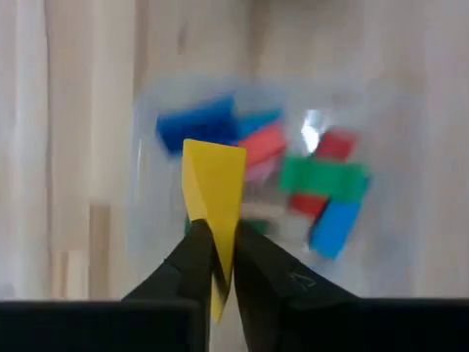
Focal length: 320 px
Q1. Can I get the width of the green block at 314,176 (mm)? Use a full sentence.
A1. Width-wise, the green block at 314,176 comes in at 29 millimetres.

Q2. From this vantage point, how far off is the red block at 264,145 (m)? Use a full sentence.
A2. Measured from the camera, the red block at 264,145 is 0.264 metres away.

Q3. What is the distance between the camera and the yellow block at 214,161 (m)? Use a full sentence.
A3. From the viewpoint of this photo, the yellow block at 214,161 is 0.121 metres away.

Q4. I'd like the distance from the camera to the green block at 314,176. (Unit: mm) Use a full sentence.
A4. The camera sees the green block at 314,176 at a depth of 259 millimetres.

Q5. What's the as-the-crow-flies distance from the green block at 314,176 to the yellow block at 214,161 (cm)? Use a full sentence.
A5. Going straight from the green block at 314,176 to the yellow block at 214,161 covers 16.5 centimetres.

